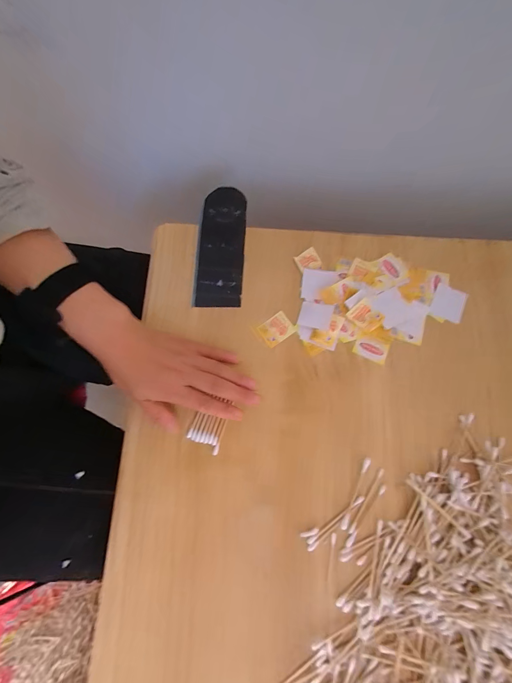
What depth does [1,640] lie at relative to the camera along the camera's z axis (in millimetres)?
669

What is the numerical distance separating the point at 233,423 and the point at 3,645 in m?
0.940

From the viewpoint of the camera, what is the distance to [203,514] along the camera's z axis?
28.3cm

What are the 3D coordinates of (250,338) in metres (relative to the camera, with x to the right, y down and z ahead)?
(-0.007, -0.004, 0.328)

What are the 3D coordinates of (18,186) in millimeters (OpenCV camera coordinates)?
(-191, -124, 222)

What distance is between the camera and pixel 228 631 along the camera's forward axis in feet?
0.860

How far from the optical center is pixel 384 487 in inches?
11.47

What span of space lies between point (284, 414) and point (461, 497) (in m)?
0.188

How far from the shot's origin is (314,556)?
0.275m

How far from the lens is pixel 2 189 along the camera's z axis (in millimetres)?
218

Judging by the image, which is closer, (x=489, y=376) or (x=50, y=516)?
(x=50, y=516)

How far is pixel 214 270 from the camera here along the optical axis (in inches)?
13.65

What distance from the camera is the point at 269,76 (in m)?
0.168

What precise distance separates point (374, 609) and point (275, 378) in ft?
0.761

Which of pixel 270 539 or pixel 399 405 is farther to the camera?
pixel 399 405

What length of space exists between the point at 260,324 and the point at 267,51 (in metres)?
0.231

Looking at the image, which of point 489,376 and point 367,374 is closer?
point 367,374

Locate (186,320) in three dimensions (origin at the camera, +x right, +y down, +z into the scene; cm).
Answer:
(-8.4, -2.5, 33.3)

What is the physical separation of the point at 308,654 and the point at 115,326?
1.185 ft

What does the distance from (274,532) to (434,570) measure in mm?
152

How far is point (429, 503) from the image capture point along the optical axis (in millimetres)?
277
